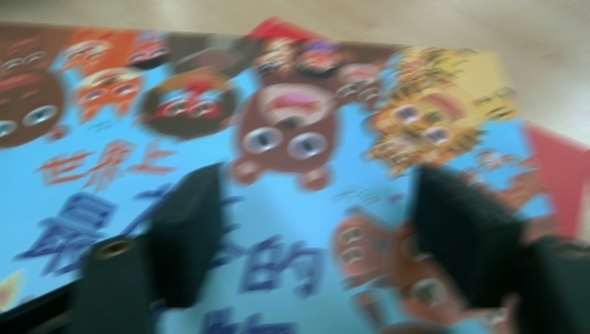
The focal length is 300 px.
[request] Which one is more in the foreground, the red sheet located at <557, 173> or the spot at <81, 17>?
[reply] the red sheet located at <557, 173>
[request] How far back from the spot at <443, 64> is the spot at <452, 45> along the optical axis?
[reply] 3.9 cm
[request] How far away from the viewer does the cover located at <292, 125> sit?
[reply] 12.8 cm
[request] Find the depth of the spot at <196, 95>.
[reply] 13.6 cm
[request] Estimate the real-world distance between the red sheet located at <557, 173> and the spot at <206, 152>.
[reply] 14.7 cm
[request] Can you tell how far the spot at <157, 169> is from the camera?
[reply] 11.7 cm
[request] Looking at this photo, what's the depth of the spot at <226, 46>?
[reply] 15.3 cm
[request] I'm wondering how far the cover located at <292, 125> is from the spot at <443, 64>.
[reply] 8.2 cm
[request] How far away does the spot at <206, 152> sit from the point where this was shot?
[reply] 12.1 cm
